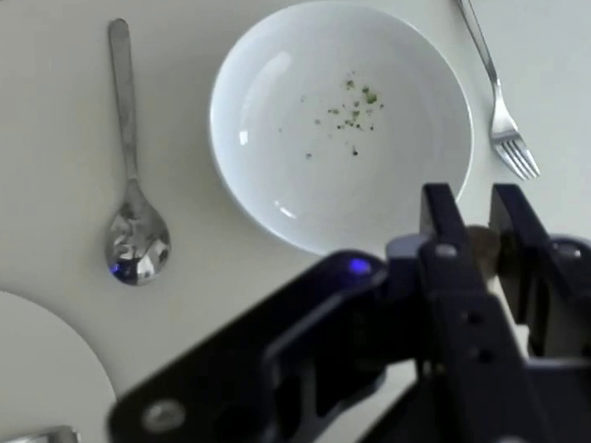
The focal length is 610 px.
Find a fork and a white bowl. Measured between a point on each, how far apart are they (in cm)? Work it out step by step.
Fork: pixel (507, 141), depth ~ 48.9 cm
White bowl: pixel (341, 120), depth ~ 44.9 cm
Difference in the image plane ~ 13.3 cm
Depth difference = 48.9 - 44.9 = 4.0 cm
Total distance = sqrt(difference in the image plane**2 + depth difference**2) = sqrt(13.3**2 + 4.0**2) = 13.9 cm
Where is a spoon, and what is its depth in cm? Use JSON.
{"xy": [139, 236], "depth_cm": 37.6}
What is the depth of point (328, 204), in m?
0.431
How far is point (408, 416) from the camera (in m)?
0.086
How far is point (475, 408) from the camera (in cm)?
7.5
